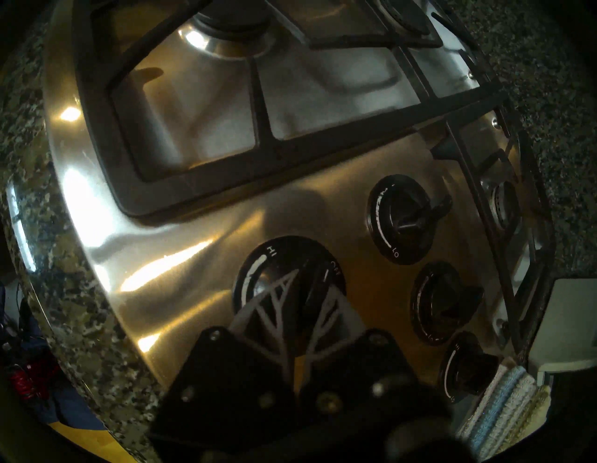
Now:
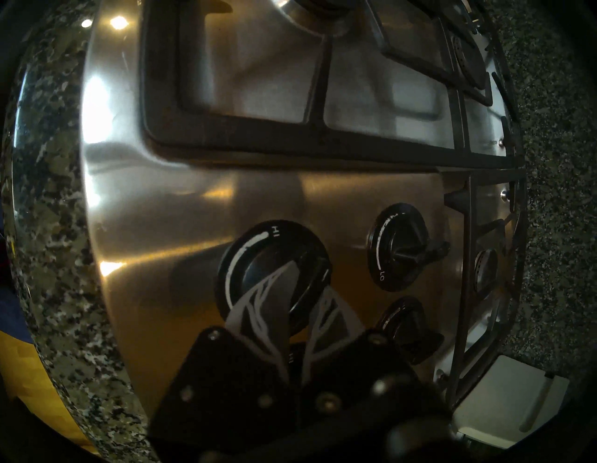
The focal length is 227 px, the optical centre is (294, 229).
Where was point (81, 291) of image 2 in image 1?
[125, 363]
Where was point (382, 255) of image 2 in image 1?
[387, 234]
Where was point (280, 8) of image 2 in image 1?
[204, 49]
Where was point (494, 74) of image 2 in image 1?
[433, 14]
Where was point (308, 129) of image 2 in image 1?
[262, 151]
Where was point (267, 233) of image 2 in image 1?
[265, 256]
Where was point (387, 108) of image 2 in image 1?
[341, 93]
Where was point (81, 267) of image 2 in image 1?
[118, 342]
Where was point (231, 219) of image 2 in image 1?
[228, 255]
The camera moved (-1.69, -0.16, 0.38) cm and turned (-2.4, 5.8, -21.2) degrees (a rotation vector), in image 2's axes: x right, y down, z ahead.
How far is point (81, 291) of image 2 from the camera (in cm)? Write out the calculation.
Match in image 1: (125, 363)
Lens distortion: too large to triangulate
Depth ≈ 8.9 cm
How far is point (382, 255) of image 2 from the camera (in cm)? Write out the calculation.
Match in image 1: (387, 234)
Lens distortion: small
With the camera's turn undone = (387, 234) rotated by (2.4, -5.8, 21.2) degrees = (355, 253)
Parallax in x = 355 − 382 = -27 px
Pixels from centre = 355 − 294 = 61 px
Depth = (focal length × move right − pixels from centre × move ahead) ÷ parallax = (227 × (-1.69) − 61 × 0.38) ÷ (-27) = (-383.63 − 23.18) ÷ (-27) = -406.81 ÷ (-27) = 15.1 cm
